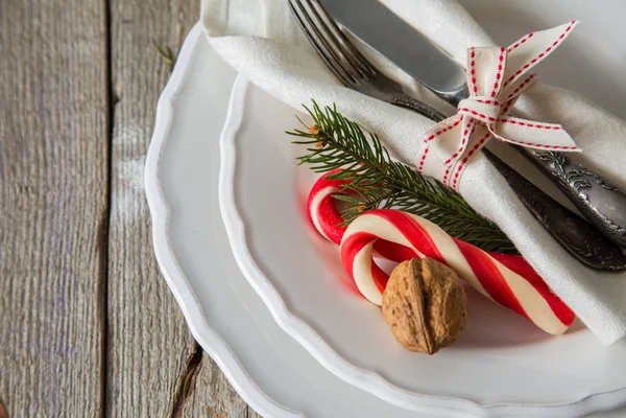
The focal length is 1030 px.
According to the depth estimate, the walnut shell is 41.2cm from the camera.
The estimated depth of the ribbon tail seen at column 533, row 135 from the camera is 43.2cm.
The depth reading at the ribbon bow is 43.1cm.
